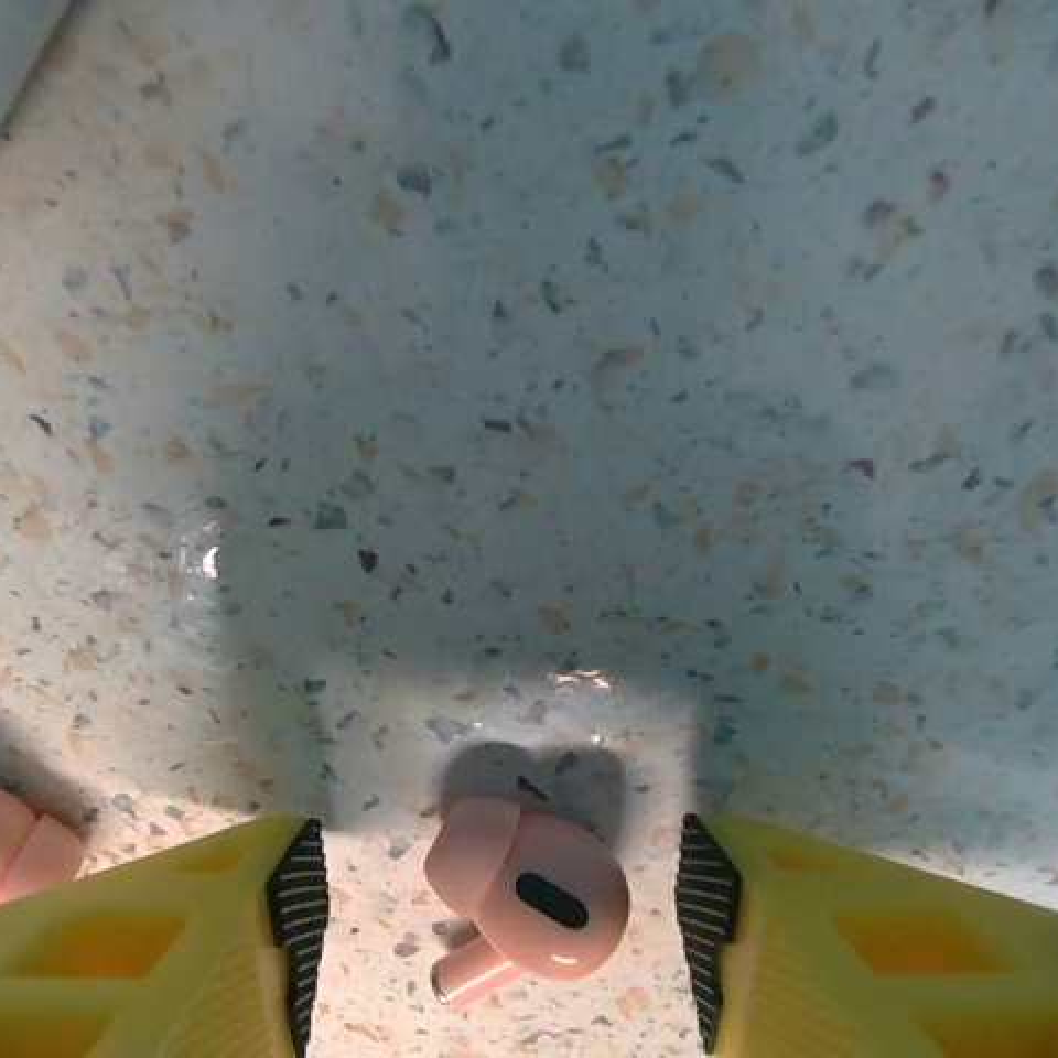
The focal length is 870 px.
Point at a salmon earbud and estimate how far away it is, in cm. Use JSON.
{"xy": [530, 887], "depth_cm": 8.6}
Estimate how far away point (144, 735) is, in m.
0.096
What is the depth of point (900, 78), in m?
0.065
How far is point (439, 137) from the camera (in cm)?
6.9
